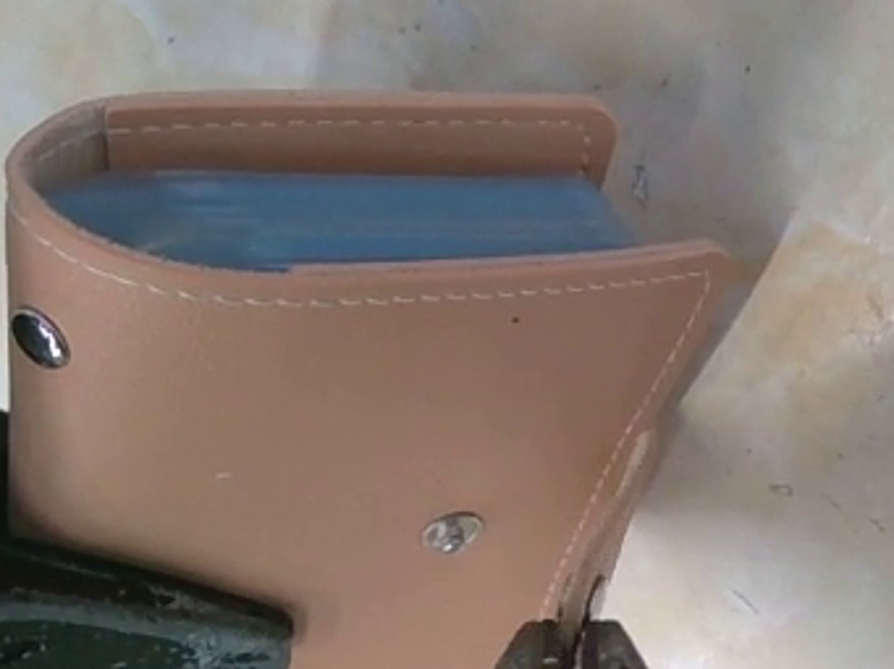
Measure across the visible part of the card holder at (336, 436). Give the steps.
Physical size ≈ 7.6 cm
Edge pixels: (10, 420), (660, 413)
Apparent size = √((660 − 10)² + (420 − 413)²) = 650 px
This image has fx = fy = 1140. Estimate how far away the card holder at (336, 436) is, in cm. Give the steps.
Depth = focal length × physical size / apparent size = 1140 × 7.6 / 650 = 13.3 cm
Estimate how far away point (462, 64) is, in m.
0.165
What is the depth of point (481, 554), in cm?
16.1
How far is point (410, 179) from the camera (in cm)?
12.6
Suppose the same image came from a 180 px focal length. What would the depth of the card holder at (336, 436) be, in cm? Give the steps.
Depth = focal length × physical size / apparent size = 180 × 7.6 / 650 = 2.1 cm
